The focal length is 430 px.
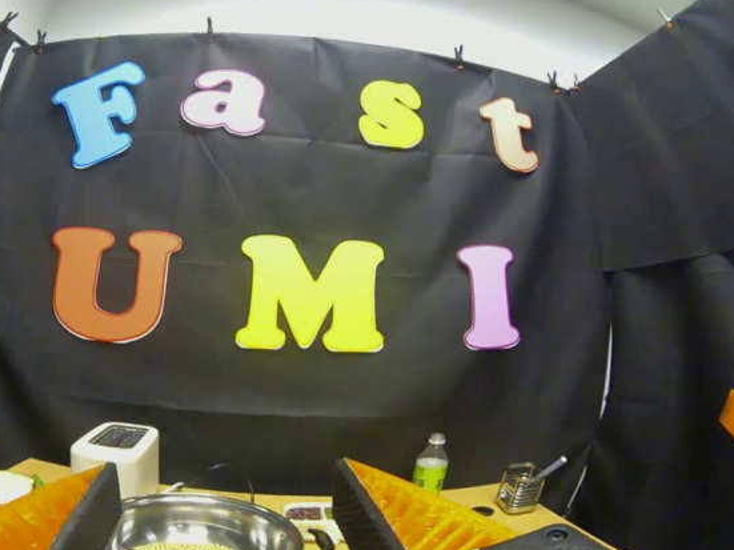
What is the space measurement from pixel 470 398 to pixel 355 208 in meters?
0.589

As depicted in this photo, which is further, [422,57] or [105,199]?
[422,57]

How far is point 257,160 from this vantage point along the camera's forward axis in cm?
97.8

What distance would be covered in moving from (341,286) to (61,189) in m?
0.741

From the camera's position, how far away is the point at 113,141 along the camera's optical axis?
874 mm

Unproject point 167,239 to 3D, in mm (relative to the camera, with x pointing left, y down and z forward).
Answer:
(448, -97, 884)

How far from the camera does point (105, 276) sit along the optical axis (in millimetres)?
827

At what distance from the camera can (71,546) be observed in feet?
0.216

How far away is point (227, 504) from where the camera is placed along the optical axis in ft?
1.525

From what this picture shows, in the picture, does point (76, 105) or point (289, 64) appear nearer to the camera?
point (76, 105)

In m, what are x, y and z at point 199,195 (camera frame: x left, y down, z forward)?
(0.386, -0.219, 0.928)

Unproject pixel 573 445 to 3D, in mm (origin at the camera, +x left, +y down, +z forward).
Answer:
(-610, 501, 993)

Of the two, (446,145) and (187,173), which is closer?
(187,173)

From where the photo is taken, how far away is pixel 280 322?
93.2 centimetres

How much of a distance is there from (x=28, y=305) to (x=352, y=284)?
0.769 m

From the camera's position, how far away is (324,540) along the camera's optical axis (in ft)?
1.717

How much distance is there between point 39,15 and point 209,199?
53.32 inches

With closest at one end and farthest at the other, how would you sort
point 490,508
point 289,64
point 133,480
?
point 133,480 → point 490,508 → point 289,64

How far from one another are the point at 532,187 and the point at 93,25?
5.493 ft

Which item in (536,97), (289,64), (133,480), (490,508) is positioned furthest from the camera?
(536,97)

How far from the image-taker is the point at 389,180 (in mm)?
1063

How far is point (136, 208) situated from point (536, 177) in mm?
1085

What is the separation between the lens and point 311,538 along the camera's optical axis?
547 millimetres
